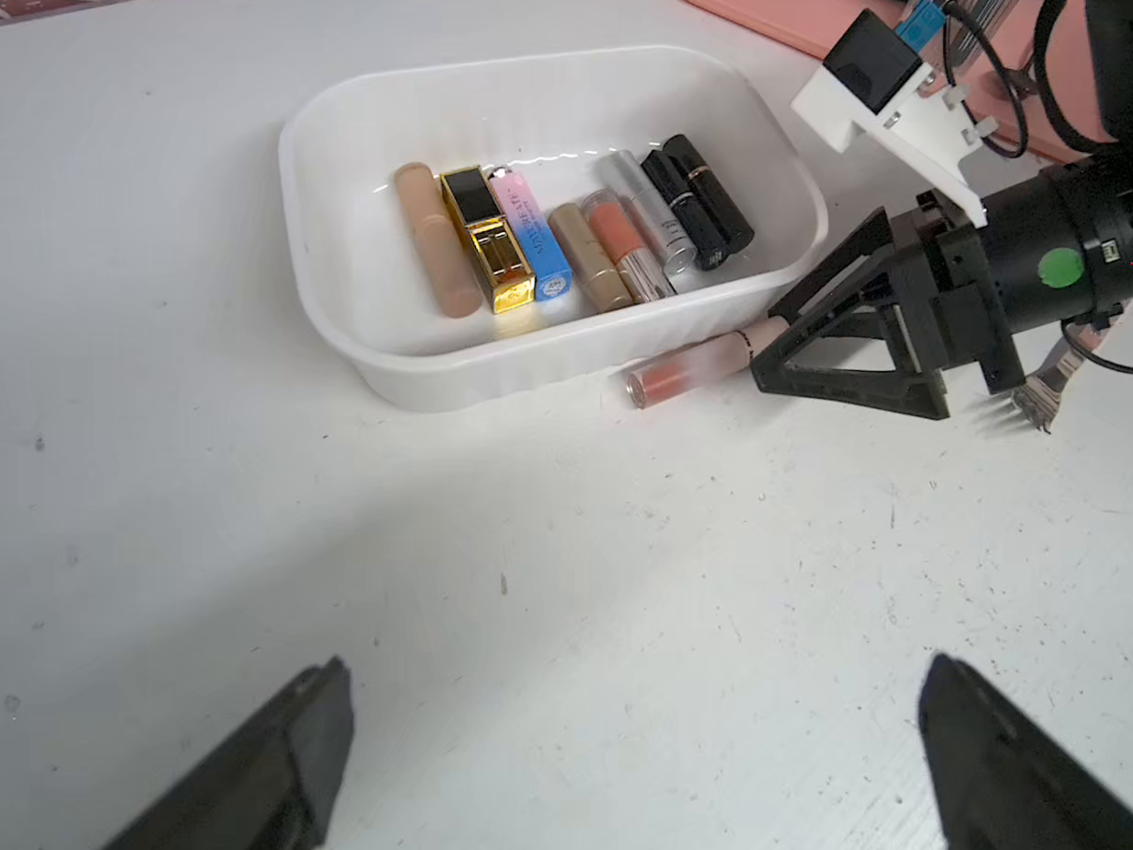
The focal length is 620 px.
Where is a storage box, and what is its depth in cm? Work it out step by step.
Position in the image: (529, 361)
Opposite edges: (293, 271), (795, 147)
Apparent span = sqrt((795 - 293)^2 + (271 - 147)^2) = 517 px
Actual span ≈ 24.8 cm
Depth = focal length * actual span / apparent span = 620 * 24.8 / 517 = 29.7 cm
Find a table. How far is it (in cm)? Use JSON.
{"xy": [624, 611], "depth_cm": 26.3}
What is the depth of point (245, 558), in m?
0.25
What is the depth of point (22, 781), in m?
0.21
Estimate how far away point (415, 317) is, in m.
0.32
